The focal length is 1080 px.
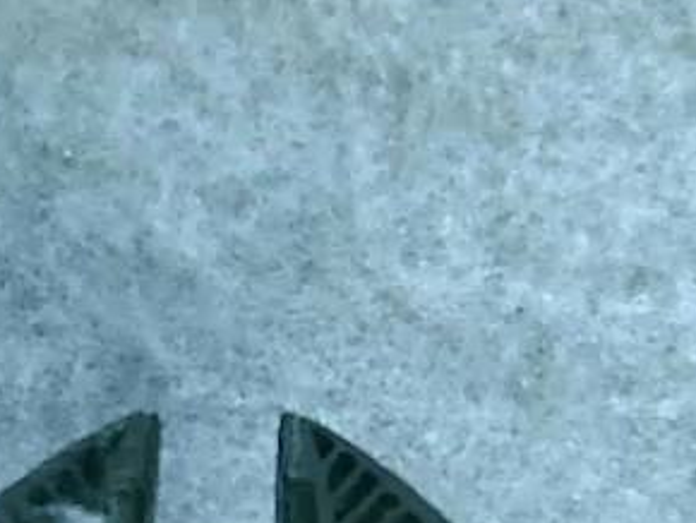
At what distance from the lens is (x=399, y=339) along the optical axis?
5.32 inches

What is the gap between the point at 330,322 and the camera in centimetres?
13.4

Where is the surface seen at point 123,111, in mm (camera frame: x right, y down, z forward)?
(-28, -19, 131)

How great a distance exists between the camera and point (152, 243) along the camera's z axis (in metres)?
0.13

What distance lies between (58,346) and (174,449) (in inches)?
0.73

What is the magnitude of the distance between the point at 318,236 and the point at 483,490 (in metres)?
0.04

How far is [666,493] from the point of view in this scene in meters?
0.14

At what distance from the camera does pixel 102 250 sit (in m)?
0.13

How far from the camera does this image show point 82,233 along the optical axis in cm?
12.9

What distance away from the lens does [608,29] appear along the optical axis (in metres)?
0.14

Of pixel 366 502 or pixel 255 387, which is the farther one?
pixel 255 387

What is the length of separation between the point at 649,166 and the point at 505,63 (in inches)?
0.90

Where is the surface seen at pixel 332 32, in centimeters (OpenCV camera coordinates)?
(-0.2, -2.9, 13.7)

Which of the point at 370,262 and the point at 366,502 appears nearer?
the point at 366,502

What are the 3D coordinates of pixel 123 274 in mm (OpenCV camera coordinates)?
(-27, 2, 129)

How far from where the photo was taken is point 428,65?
13.9cm

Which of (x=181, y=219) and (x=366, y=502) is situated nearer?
(x=366, y=502)

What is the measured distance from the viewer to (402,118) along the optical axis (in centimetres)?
13.7

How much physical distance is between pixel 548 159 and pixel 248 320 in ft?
0.14

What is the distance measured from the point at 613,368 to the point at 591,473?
1.3 cm
